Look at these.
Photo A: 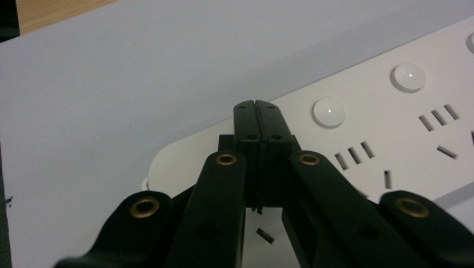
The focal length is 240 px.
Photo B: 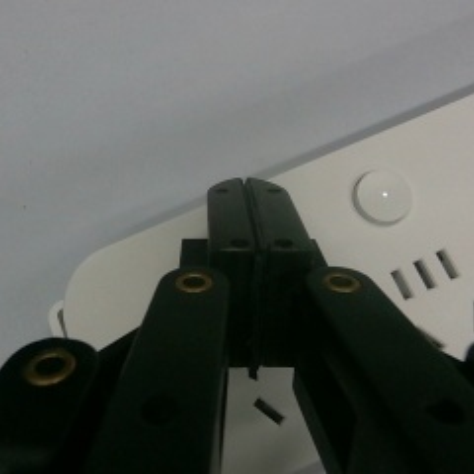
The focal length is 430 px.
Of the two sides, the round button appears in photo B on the right.
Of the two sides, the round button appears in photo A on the right.
